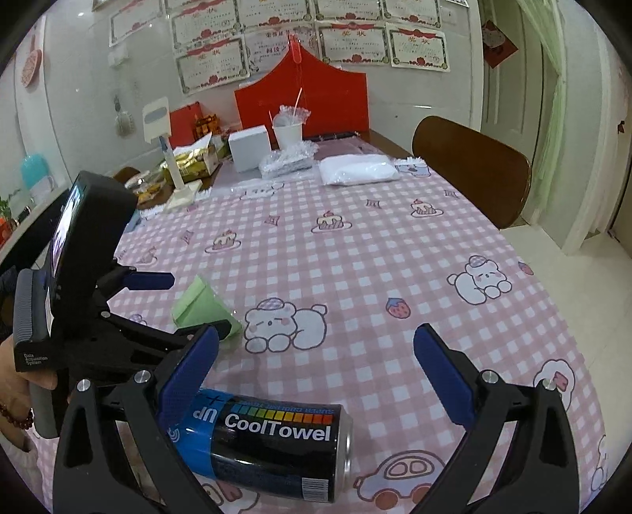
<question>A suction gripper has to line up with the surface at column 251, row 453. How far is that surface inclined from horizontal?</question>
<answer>5 degrees</answer>
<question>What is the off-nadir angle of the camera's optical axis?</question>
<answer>48 degrees</answer>
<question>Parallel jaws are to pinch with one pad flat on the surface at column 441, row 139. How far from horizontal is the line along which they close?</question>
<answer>26 degrees</answer>
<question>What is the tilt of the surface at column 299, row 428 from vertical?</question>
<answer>68 degrees</answer>
